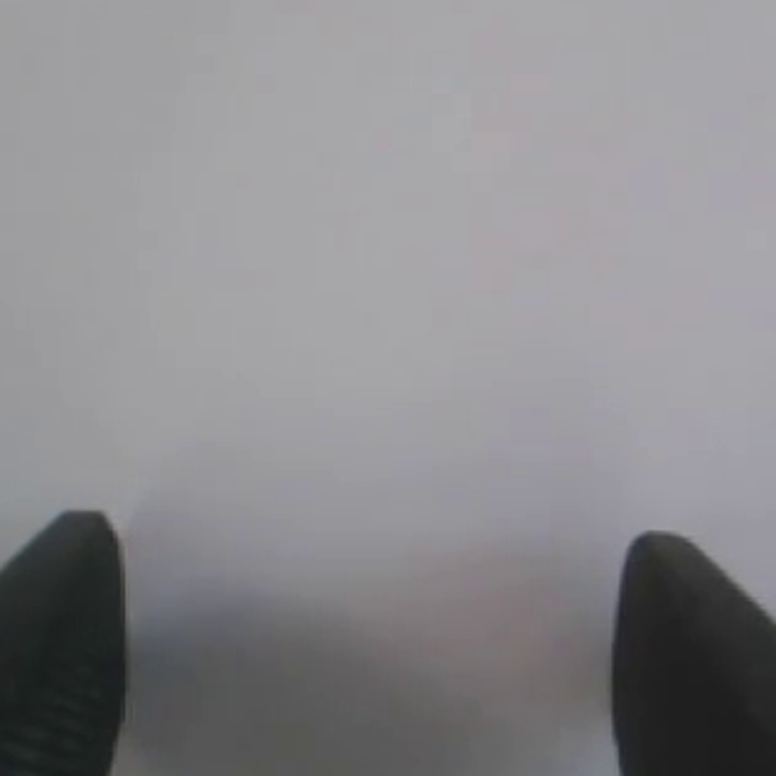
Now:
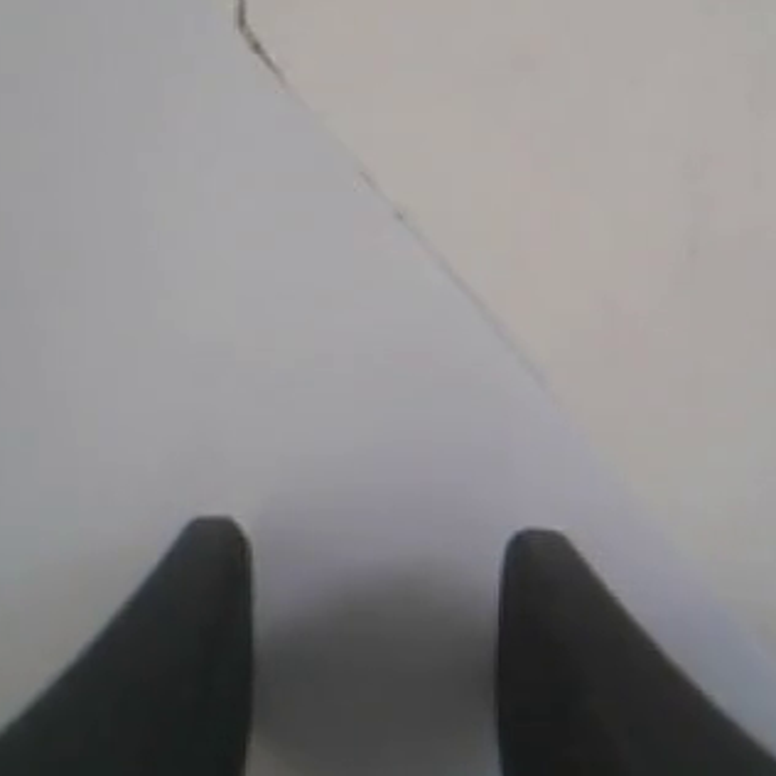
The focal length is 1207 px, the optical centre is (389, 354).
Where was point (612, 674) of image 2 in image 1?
on the gripper
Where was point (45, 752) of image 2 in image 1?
on the gripper
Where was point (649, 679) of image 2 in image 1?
on the gripper
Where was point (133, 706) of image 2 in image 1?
on the gripper
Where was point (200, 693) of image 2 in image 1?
on the gripper
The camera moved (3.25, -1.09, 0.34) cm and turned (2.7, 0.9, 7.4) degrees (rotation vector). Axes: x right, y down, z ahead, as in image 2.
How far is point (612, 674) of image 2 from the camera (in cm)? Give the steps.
Same point in image 1: it moves with the camera, so can't triangulate
Depth: about 9.0 cm
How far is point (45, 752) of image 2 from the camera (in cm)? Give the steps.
Same point in image 1: it moves with the camera, so can't triangulate
Depth: about 7.8 cm
